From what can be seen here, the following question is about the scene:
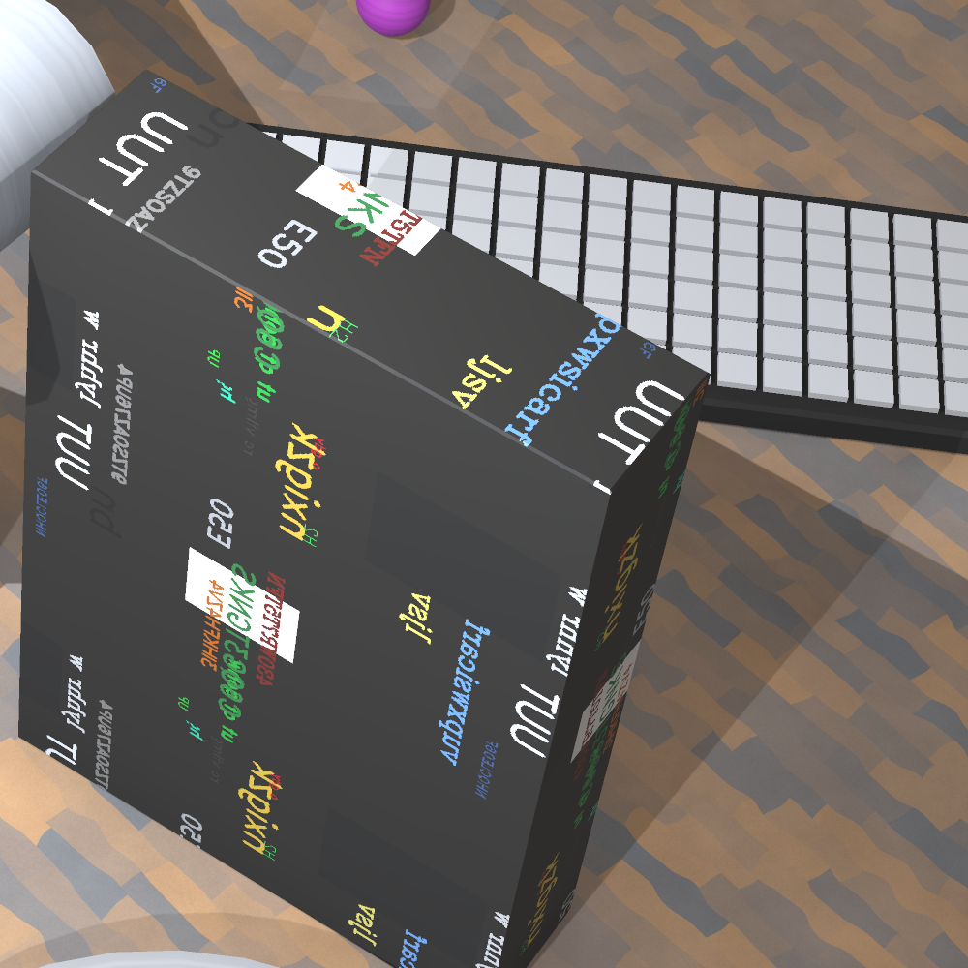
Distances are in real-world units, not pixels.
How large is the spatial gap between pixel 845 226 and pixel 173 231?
50.4cm

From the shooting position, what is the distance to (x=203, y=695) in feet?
3.61

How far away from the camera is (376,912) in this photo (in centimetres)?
112.9

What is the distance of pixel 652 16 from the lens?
1491 mm

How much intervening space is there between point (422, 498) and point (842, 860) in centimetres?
31.1

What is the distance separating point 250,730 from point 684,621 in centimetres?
23.0

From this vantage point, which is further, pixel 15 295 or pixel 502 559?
pixel 15 295

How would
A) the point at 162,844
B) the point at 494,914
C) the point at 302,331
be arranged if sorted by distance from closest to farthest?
the point at 302,331, the point at 494,914, the point at 162,844

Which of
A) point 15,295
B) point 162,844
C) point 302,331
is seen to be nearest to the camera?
point 302,331

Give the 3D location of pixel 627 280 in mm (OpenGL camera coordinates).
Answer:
(60, 86, -1360)

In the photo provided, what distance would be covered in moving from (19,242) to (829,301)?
13.37 inches

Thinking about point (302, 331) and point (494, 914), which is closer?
point (302, 331)

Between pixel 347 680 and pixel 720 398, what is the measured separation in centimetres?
32.5

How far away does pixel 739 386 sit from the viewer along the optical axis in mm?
1327

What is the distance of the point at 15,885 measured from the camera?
115.0 centimetres

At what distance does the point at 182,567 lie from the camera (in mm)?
1059

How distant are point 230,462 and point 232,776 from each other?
16.0 centimetres

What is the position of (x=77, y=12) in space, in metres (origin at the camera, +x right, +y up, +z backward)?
(-0.181, 0.211, -1.445)

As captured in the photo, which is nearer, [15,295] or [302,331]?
[302,331]

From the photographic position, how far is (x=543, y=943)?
45.59 inches

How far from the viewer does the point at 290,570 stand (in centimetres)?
102.6

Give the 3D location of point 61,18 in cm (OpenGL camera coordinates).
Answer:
(-13.0, 14.3, -99.8)

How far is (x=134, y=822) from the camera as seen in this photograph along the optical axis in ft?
3.85
